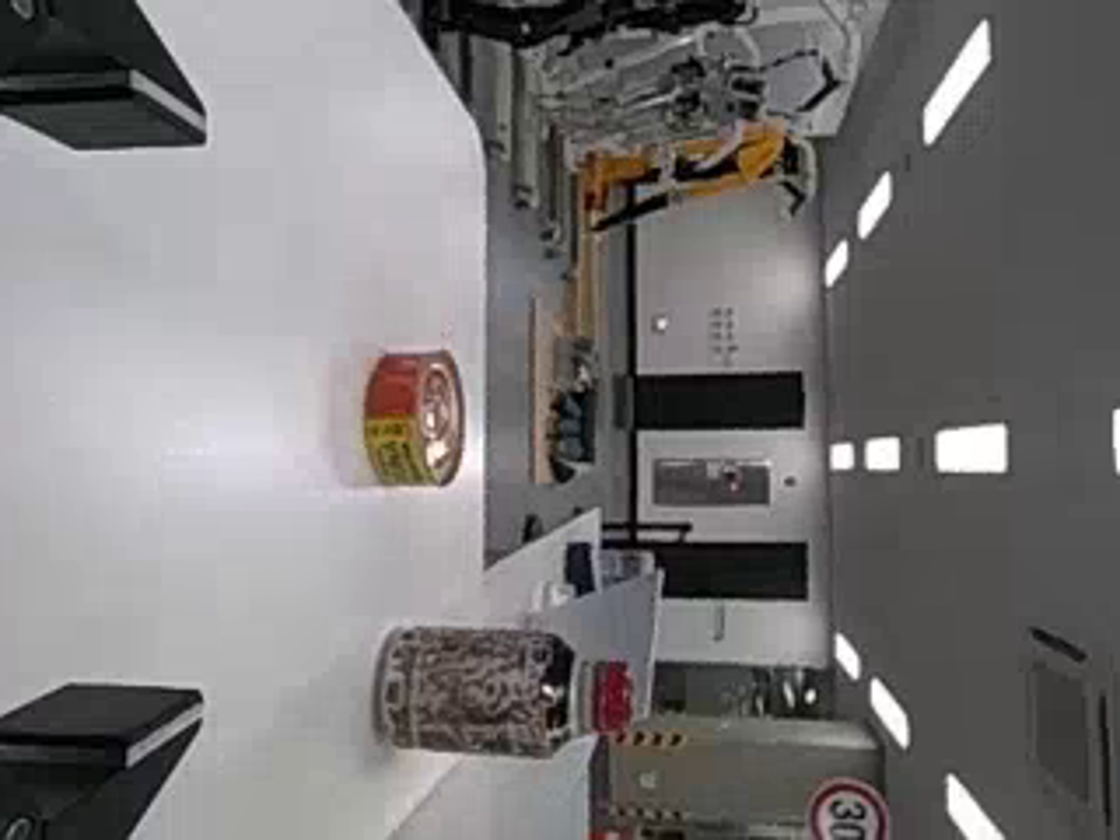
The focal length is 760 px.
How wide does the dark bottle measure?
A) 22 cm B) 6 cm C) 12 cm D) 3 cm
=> B)
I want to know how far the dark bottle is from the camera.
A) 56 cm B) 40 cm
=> B)
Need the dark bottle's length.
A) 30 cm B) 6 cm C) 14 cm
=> C)
